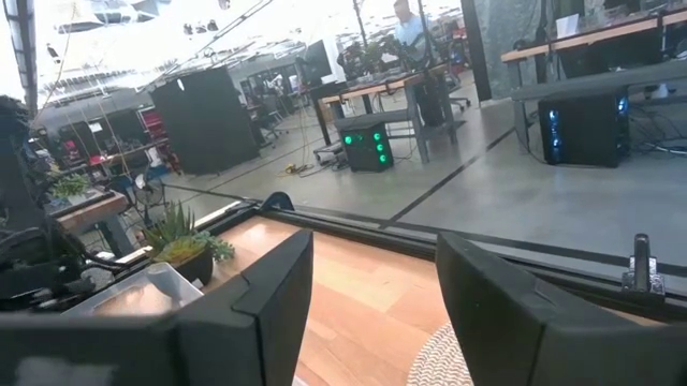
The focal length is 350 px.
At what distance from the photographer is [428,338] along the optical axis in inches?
12.90

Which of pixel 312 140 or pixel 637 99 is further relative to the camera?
pixel 312 140

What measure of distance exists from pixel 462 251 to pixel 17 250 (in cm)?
68.9

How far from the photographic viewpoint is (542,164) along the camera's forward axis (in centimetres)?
290.9

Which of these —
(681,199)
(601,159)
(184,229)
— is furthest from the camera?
(601,159)

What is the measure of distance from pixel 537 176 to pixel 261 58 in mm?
3717

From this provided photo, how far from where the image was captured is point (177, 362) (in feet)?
0.110

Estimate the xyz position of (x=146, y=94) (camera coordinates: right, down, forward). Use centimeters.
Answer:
(-245.3, -122.9, 431.1)

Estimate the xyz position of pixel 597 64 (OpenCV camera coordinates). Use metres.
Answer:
(1.960, -0.983, 2.631)

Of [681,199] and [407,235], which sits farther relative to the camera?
[681,199]

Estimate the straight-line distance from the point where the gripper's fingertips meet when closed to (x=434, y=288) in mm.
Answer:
312

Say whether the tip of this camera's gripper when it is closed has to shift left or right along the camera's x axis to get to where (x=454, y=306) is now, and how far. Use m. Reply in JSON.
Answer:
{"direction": "right", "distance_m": 0.019}

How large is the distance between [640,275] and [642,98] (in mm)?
3597

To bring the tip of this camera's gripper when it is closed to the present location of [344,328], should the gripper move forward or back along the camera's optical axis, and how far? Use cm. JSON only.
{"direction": "forward", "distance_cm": 26.4}

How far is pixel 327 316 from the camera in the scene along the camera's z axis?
0.400m

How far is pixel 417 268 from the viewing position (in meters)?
0.440

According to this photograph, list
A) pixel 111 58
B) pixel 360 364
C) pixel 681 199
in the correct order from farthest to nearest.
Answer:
pixel 111 58 > pixel 681 199 > pixel 360 364

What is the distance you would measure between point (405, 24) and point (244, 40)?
2.194 metres

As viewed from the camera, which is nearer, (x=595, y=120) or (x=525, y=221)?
(x=525, y=221)

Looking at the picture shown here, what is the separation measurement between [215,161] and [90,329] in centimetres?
499.5

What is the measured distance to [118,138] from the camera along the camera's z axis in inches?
166.95

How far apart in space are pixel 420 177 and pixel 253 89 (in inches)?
109.65

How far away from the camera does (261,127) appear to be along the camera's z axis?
4.873 metres

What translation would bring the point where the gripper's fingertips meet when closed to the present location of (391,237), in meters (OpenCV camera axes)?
(0.061, 0.047, 0.398)

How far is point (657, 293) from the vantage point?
275 millimetres

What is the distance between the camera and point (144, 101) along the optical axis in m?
4.310

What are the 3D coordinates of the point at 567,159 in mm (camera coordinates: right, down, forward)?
(1792, -268, 2735)
